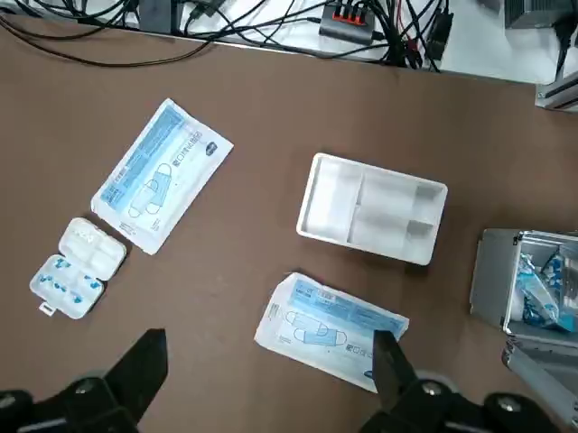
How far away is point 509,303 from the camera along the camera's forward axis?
0.51 metres

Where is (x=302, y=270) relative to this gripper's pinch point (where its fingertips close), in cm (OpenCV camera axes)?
(3.1, 3.6, 47.1)

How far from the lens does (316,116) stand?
0.63 metres

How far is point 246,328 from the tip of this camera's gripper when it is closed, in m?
0.50

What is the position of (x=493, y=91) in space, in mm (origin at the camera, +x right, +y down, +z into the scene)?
(369, -236, 630)

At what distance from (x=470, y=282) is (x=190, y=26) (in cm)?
69.0

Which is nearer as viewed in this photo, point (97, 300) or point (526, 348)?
point (526, 348)

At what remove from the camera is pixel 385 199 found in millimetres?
625

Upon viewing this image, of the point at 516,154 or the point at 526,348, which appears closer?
the point at 526,348

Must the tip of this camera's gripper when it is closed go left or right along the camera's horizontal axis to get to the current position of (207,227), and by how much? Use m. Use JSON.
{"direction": "left", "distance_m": 0.141}

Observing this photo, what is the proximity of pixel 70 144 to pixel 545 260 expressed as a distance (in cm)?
87.3

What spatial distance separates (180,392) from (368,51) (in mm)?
706

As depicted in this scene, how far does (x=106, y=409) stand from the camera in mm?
82

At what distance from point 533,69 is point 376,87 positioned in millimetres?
289

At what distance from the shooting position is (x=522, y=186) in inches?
24.76

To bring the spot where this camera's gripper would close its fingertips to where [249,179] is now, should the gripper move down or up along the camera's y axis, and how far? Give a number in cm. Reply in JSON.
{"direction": "up", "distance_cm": 12.5}

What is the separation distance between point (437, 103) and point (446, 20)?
149mm

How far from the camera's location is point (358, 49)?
63.3cm

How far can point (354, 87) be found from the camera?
631mm

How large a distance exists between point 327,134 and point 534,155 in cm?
37.7

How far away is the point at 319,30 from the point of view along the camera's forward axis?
621 millimetres

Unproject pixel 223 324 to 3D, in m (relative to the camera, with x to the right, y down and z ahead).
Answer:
(-0.120, 0.184, 0.626)

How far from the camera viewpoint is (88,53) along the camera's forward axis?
24.87 inches

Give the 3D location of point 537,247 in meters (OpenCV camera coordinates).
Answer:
(0.433, 0.046, 0.608)

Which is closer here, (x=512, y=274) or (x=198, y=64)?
(x=512, y=274)
